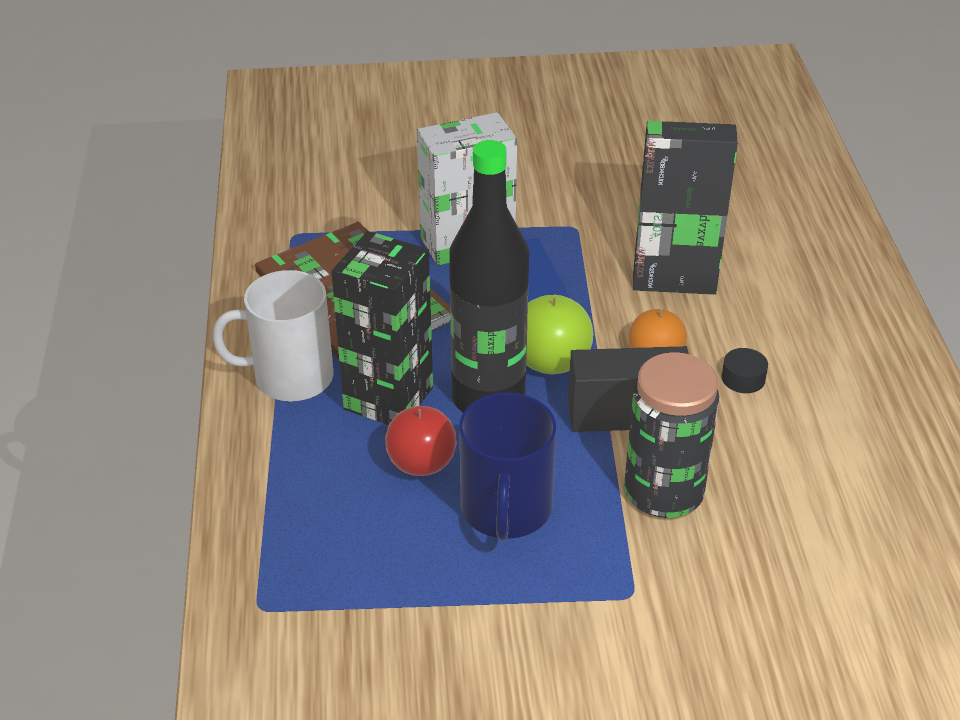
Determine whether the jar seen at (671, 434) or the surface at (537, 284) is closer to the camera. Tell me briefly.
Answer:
The jar seen at (671, 434), by the look of it.
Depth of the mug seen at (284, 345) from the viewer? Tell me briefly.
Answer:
Estimated at 1.4 m.
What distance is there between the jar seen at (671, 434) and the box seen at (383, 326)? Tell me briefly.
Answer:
I'd say 0.3 m.
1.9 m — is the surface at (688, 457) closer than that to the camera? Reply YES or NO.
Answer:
YES
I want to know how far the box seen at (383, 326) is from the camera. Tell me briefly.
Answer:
The box seen at (383, 326) sits about 1.3 m away.
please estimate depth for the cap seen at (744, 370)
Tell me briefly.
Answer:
Approximately 1.5 m.
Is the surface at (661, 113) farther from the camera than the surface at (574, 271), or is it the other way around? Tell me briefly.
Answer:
The surface at (661, 113) is the farther one.
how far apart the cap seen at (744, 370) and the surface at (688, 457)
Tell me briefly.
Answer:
About 0.2 m, straight-line.
